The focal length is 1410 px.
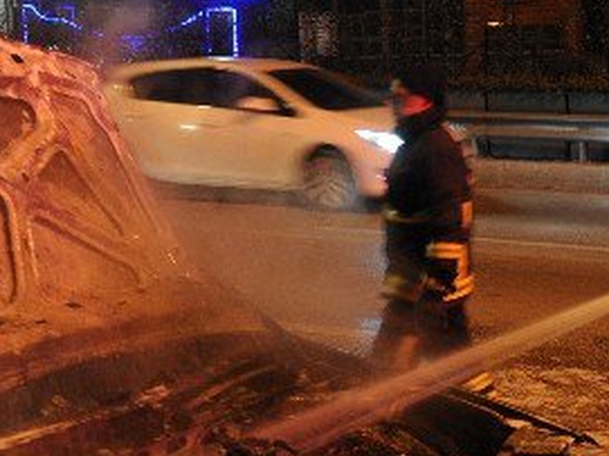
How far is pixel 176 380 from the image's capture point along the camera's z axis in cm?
425

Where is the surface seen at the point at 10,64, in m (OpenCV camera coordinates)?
(-0.95, -0.52, 4.60)

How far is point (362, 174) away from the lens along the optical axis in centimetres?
1405

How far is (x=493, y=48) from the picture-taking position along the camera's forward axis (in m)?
27.1

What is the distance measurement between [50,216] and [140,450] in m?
0.95

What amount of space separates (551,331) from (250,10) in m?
31.8

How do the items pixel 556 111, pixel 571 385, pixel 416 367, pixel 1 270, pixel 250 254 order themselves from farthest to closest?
1. pixel 556 111
2. pixel 250 254
3. pixel 571 385
4. pixel 416 367
5. pixel 1 270

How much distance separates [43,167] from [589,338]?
193 inches

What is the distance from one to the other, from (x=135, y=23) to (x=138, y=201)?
3450 cm

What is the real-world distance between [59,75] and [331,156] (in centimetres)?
971

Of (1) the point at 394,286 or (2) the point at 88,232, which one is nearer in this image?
(2) the point at 88,232

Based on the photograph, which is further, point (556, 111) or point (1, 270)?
point (556, 111)

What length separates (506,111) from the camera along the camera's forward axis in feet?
76.5

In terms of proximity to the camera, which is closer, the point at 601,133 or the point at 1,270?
the point at 1,270

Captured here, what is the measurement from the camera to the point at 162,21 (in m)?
36.4

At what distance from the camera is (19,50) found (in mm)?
4710

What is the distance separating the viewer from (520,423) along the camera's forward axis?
4254 mm

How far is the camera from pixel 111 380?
13.5ft

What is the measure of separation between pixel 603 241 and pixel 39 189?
8.70 metres

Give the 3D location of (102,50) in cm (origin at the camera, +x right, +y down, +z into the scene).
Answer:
(-512, -448, 3623)

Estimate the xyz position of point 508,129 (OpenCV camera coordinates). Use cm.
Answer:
(268, -129, 1852)

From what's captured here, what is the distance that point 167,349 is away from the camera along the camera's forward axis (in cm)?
435

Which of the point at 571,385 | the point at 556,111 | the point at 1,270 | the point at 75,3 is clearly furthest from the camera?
the point at 75,3
